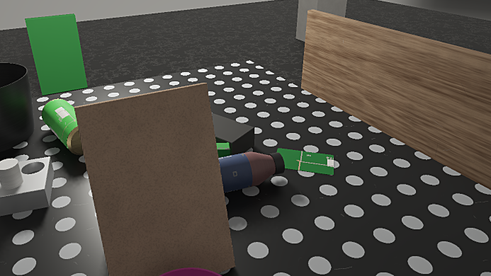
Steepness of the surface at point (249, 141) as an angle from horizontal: 90 degrees
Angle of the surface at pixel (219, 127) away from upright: 90 degrees
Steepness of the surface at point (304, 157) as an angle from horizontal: 0 degrees
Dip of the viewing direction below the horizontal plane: 30 degrees
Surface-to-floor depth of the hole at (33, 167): 15 mm
